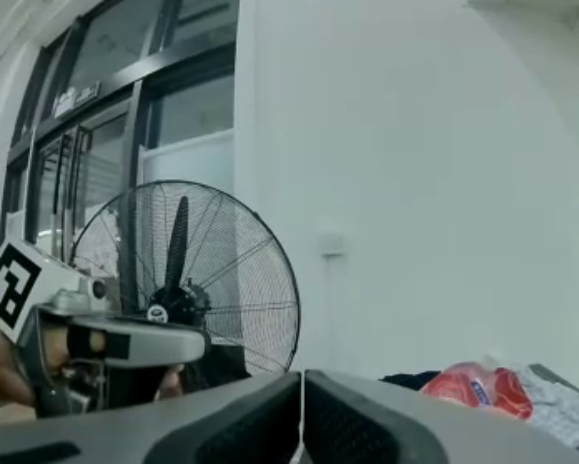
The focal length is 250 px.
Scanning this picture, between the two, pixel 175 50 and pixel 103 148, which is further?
pixel 103 148

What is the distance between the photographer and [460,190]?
80.3cm

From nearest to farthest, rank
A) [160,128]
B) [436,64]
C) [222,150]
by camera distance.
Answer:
[436,64]
[222,150]
[160,128]

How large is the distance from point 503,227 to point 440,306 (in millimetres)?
388

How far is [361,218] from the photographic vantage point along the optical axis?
0.884m

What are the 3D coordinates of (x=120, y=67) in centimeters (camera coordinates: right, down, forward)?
(-147.9, -145.7, 180.0)

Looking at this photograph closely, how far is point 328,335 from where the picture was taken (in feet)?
2.864

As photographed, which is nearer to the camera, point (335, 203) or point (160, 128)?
point (335, 203)

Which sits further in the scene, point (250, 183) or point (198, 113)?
point (198, 113)

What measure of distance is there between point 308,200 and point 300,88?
0.480 m

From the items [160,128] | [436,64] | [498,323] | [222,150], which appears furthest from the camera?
[160,128]

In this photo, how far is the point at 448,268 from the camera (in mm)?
792

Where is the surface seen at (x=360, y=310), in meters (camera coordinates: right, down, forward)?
(0.255, 0.282, 0.856)

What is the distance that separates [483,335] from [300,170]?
0.939 metres

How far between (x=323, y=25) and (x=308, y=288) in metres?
1.169

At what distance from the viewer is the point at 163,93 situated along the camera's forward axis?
1.689 metres

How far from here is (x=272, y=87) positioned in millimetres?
1013

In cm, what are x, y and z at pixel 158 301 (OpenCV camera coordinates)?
(-37.0, 19.0, 65.1)

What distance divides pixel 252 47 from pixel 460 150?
3.353ft

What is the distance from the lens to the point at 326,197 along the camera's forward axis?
92.1 cm

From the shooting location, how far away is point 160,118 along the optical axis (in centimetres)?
167.0

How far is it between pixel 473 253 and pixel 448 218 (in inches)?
6.27

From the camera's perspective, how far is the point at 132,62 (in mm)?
1761
